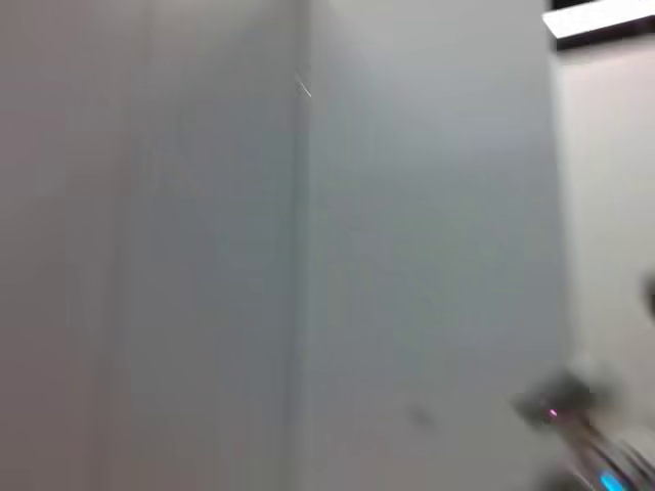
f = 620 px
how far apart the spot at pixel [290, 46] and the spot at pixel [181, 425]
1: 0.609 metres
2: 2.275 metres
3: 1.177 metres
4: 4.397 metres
1

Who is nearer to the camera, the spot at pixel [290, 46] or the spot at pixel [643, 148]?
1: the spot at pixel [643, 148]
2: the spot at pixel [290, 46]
2

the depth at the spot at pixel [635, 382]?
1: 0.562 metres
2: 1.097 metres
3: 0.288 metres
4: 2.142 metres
4

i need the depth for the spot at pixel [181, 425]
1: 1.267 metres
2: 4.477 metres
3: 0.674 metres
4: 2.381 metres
3

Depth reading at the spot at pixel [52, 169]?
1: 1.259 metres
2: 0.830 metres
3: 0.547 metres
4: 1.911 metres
3

